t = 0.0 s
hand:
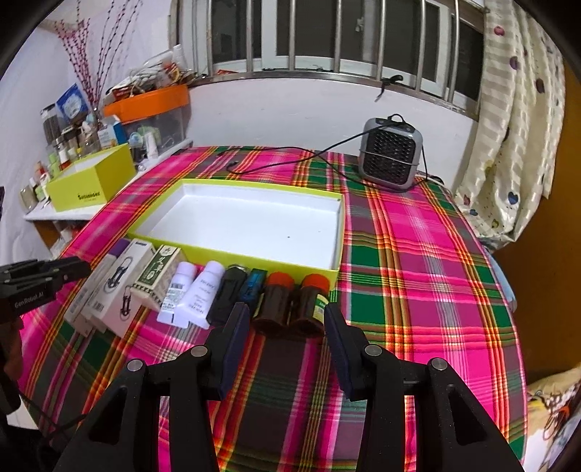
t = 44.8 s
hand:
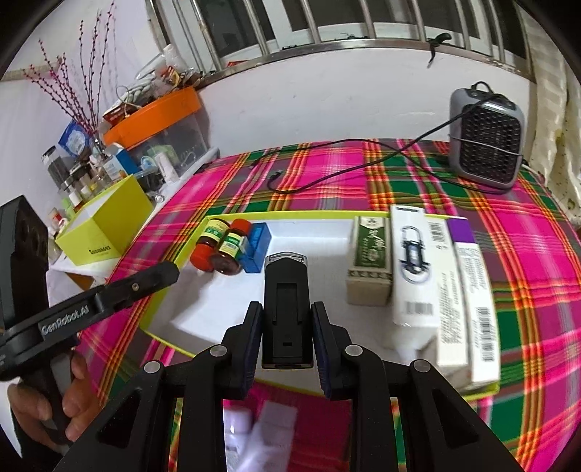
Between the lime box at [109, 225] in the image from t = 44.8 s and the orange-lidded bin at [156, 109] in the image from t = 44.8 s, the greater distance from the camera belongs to the orange-lidded bin.
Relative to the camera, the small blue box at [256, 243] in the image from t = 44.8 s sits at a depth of 215 millimetres.
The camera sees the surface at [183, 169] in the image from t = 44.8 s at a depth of 526 millimetres.
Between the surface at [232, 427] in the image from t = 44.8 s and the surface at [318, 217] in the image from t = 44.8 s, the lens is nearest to the surface at [232, 427] in the image from t = 44.8 s.
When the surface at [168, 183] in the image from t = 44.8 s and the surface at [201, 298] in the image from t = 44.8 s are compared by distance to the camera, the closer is the surface at [201, 298] in the image from t = 44.8 s.
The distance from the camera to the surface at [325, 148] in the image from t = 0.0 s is 704 millimetres.
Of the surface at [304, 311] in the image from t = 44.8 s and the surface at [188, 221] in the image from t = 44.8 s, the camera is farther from the surface at [188, 221] in the image from t = 44.8 s.
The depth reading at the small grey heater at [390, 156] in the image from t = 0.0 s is 364 millimetres.
